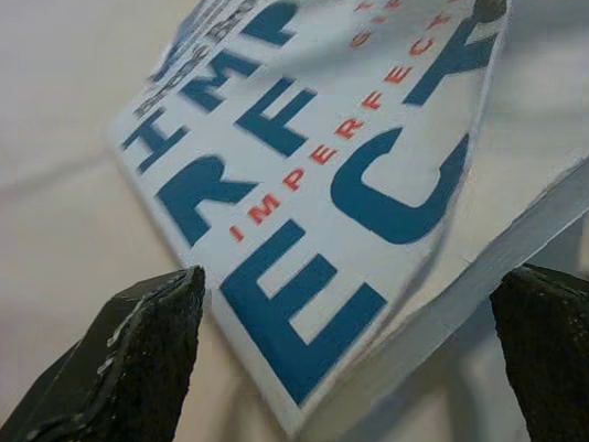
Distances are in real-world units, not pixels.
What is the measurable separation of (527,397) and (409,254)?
0.038m

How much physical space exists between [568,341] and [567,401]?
11 mm

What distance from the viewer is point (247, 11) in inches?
8.89

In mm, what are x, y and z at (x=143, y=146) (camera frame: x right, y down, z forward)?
(-71, -35, 212)

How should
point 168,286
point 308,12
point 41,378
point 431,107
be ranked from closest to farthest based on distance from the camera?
point 41,378, point 168,286, point 431,107, point 308,12

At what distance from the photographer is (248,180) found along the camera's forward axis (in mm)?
157

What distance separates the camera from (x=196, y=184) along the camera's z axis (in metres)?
0.171

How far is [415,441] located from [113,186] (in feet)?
0.567

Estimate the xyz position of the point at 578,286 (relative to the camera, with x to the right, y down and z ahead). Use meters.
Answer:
(0.050, 0.012, 0.078)

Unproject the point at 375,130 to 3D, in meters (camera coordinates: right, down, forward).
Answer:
(0.025, -0.027, 0.137)

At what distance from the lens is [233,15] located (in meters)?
0.232

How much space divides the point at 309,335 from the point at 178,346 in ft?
0.112

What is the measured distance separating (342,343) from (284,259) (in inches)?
1.23

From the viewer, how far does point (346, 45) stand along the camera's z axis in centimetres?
17.2

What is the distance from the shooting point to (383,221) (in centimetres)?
11.5

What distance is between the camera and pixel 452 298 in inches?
4.17

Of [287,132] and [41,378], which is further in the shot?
[287,132]

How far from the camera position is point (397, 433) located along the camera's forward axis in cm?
13.3

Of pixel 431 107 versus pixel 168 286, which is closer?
pixel 168 286

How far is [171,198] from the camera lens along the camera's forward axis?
17.6 cm

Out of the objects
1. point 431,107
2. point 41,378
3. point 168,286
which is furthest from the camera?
point 431,107

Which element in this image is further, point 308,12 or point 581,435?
point 308,12

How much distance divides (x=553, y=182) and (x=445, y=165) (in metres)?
0.025
